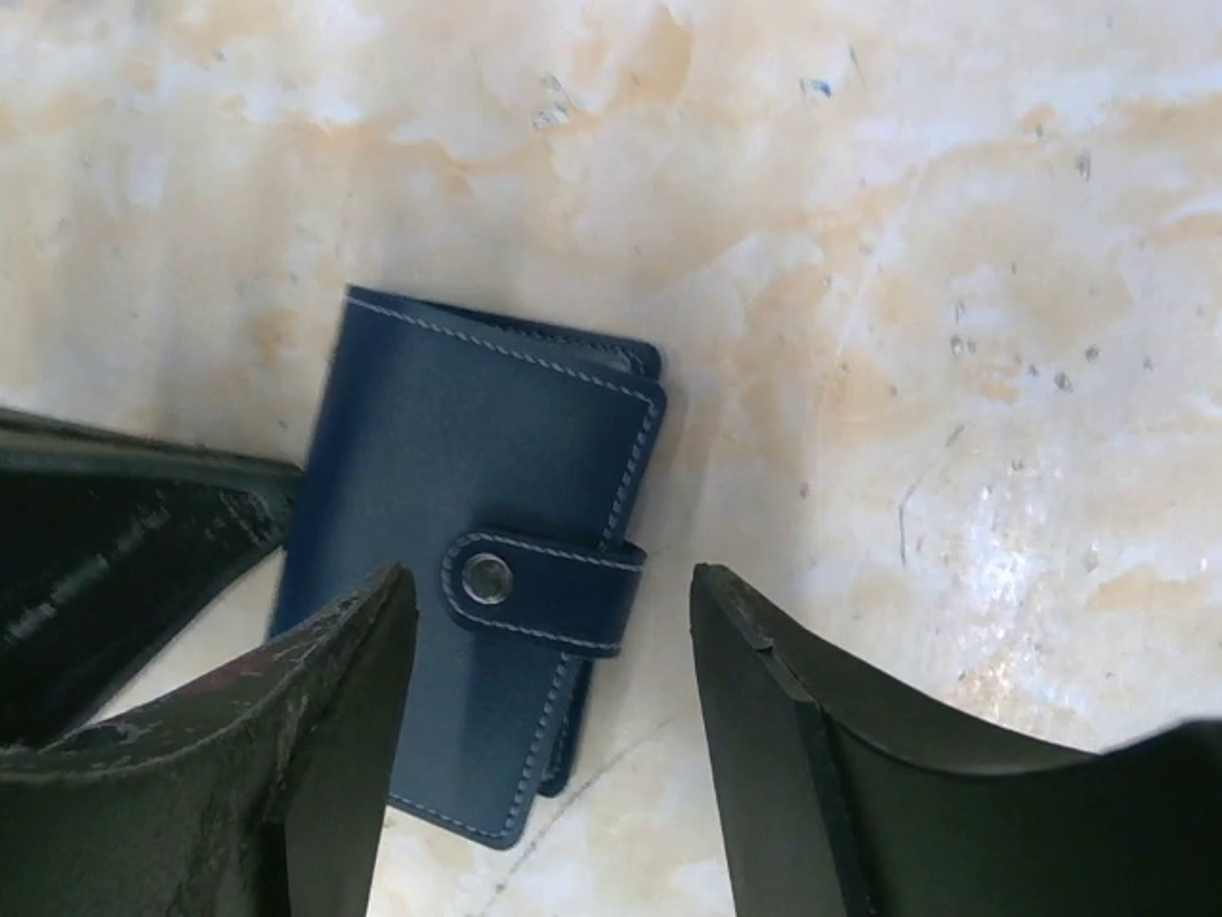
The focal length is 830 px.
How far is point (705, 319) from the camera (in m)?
0.18
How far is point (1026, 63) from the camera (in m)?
0.16
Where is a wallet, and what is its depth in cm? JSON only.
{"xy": [489, 411], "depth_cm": 17.1}
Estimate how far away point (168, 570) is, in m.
0.17
